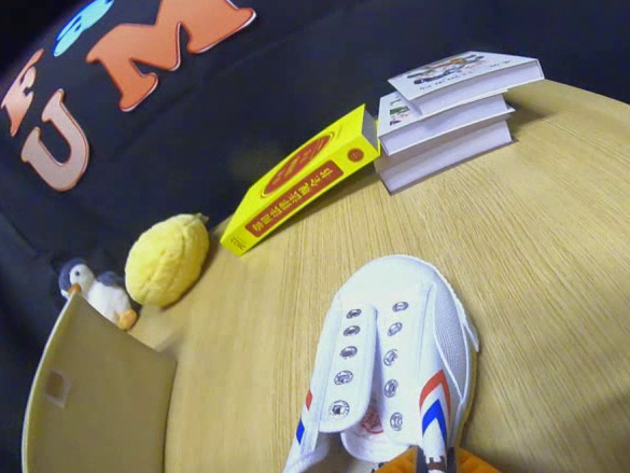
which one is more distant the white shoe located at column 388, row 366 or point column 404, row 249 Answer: Point column 404, row 249.
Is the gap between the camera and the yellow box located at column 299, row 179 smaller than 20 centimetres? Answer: No.
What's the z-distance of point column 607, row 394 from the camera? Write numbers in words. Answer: Ten centimetres.
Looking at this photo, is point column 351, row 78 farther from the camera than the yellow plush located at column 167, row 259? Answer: Yes.
